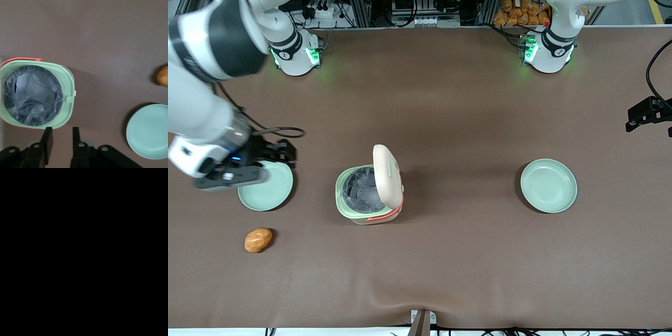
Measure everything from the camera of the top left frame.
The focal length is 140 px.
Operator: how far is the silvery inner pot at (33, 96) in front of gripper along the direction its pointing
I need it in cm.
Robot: Roughly 14.6 centimeters.
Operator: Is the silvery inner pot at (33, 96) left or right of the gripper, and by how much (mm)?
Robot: Estimate: 76 millimeters left.
